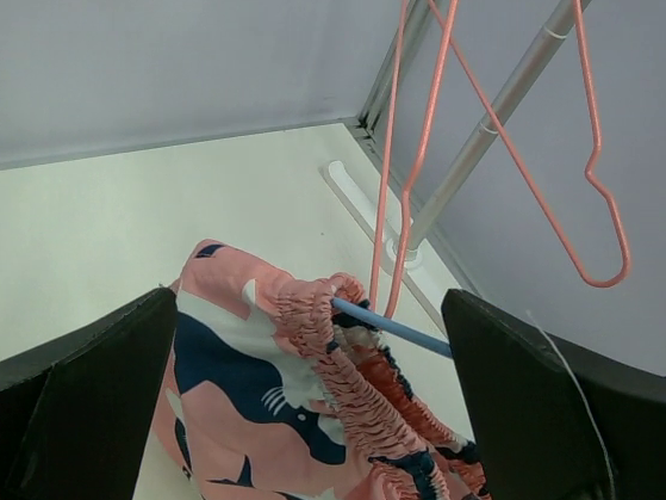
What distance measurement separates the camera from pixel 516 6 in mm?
602

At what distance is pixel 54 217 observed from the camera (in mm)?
553

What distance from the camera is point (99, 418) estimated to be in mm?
96

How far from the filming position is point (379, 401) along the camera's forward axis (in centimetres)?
17.8

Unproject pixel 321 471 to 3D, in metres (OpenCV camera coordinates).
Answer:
(-0.005, 0.095, 0.200)

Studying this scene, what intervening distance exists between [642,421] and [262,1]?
640 mm

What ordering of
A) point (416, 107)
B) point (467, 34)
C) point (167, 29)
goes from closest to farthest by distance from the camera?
point (167, 29), point (467, 34), point (416, 107)

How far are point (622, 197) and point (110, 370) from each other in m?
0.602

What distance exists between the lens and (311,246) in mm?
647

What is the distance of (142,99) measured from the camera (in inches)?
24.26

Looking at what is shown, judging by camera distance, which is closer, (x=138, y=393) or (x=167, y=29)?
(x=138, y=393)

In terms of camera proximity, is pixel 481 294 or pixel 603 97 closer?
pixel 603 97

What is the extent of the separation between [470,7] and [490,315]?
66.4cm

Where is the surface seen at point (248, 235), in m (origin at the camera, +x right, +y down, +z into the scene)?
(-0.114, -0.019, 0.625)

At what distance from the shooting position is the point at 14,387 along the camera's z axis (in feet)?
0.238

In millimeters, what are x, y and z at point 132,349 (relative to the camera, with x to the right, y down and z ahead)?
(-50, 25, 114)

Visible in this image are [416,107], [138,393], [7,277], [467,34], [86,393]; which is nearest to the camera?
[86,393]

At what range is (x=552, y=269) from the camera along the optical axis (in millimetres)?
651

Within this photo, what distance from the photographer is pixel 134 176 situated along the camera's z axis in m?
0.627

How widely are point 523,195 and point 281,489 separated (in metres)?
0.564

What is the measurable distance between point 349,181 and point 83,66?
1.272 ft

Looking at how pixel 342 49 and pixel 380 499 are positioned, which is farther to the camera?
pixel 342 49

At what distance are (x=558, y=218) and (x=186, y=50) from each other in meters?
0.536
